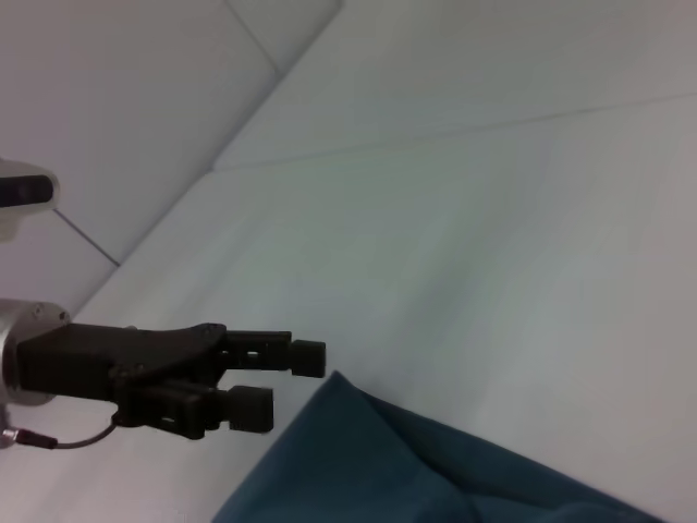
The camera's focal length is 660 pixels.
Out of the light grey wall near 119,98 and point 315,253, closest to the camera is point 315,253.
Of point 325,415 and point 312,274, the more remote from the camera is point 312,274.
When point 328,445 and point 166,194 are compared by camera distance, the farther is point 166,194.
